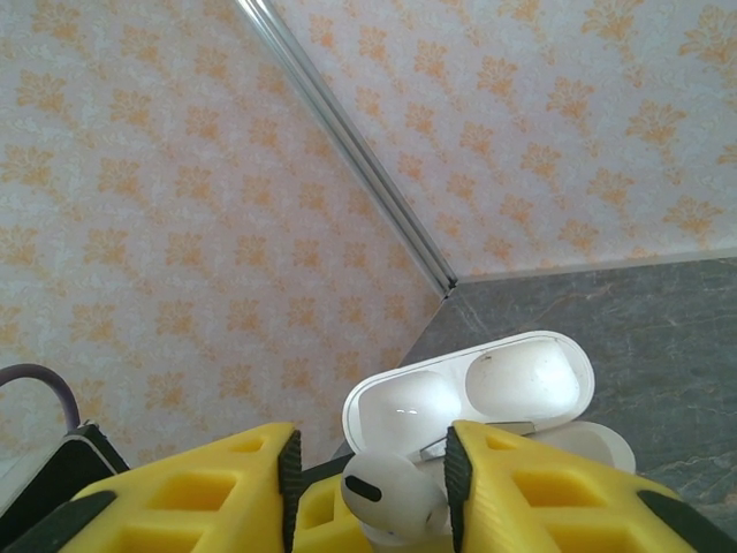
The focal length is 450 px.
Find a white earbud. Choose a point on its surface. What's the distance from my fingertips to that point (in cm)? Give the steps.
Where the fingertips would meet: at (374, 442), depth: about 9.3 cm
White earbud: at (389, 495), depth: about 9.1 cm
Ahead = object depth - fingertip depth = 9.1 - 9.3 = -0.2 cm
Right of the fingertips: about 0.3 cm
Down from the fingertips: about 1.0 cm
Straight-line distance = sqrt(ahead^2 + right^2 + down^2) = sqrt((-0.2)^2 + 0.3^2 + 1.0^2) = 1.1 cm
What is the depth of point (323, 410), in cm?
72.0
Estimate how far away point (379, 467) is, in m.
0.094
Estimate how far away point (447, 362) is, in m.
0.111
